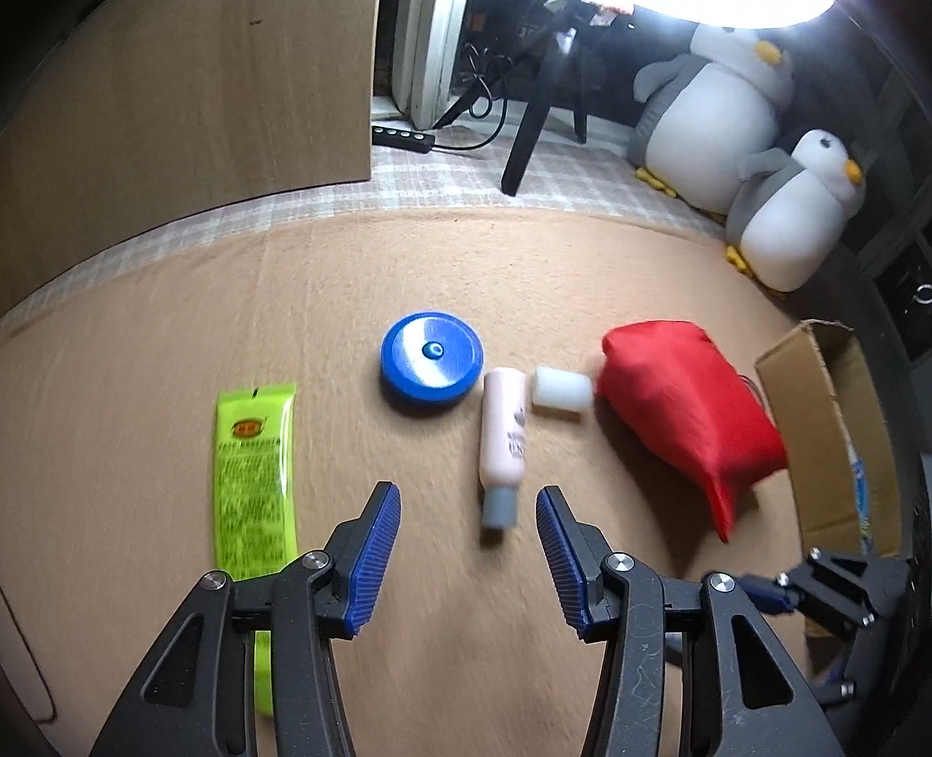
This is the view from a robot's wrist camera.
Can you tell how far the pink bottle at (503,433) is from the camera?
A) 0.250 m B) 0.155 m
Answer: B) 0.155 m
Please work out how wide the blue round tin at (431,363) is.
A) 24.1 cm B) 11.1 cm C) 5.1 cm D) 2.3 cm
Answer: C) 5.1 cm
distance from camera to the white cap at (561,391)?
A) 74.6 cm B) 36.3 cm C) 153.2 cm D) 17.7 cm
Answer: D) 17.7 cm
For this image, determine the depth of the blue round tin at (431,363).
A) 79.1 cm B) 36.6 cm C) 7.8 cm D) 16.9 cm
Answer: D) 16.9 cm
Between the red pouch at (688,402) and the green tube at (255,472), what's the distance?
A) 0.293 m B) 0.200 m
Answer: B) 0.200 m
